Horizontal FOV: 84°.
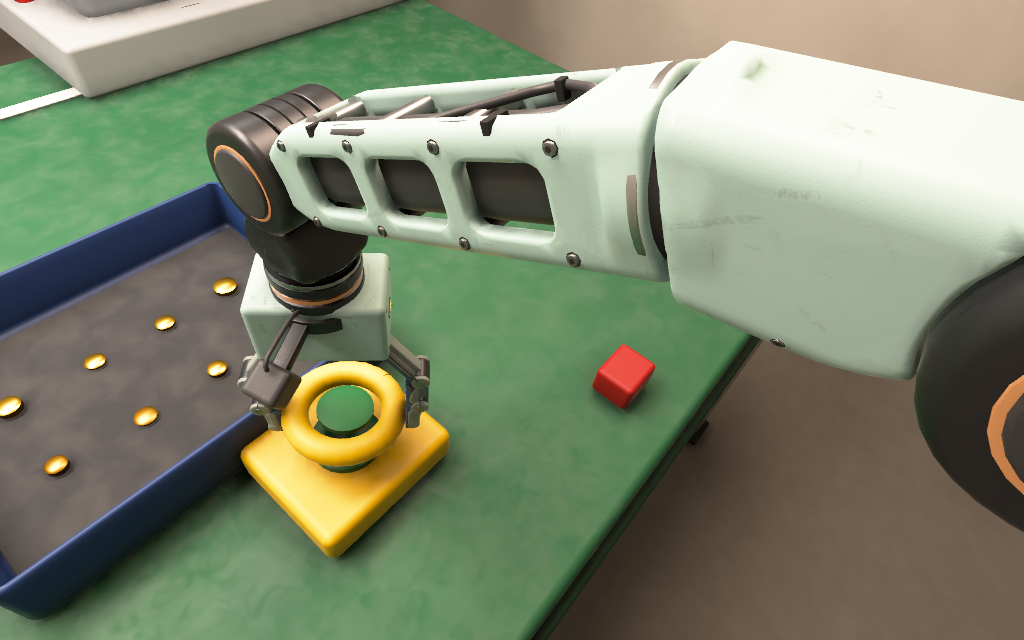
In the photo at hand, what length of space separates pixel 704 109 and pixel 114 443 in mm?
653

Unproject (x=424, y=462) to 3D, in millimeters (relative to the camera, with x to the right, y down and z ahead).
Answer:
(-88, 144, 572)

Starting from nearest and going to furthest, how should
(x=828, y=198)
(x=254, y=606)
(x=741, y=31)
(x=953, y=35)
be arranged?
(x=828, y=198), (x=254, y=606), (x=953, y=35), (x=741, y=31)

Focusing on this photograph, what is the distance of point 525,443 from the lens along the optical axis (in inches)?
25.17

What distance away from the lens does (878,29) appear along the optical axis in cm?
155.8

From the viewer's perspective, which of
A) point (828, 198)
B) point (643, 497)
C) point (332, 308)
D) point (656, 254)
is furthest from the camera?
point (643, 497)

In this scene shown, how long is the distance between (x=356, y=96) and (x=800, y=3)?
5.956 ft

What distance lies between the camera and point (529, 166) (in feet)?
0.640

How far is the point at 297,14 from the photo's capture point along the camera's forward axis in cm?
116.2

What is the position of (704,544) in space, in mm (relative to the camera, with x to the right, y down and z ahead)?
(449, 524, 1326)

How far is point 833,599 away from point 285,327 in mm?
1408

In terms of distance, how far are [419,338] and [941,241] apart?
24.94 inches

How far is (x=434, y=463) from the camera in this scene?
1.959 feet

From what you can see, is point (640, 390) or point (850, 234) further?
point (640, 390)

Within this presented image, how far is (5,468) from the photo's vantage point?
1.804 feet

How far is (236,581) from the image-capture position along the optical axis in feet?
1.696

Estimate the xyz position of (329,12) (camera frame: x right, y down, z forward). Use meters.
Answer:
(-0.390, -0.658, 1.216)

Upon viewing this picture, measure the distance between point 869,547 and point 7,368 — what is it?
1.669m

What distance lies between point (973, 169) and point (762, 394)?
164.8 centimetres

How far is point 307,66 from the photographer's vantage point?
44.00 inches

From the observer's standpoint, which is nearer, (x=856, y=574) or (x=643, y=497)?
(x=643, y=497)

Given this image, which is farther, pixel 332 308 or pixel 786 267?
pixel 332 308

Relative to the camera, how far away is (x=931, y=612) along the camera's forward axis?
1283mm
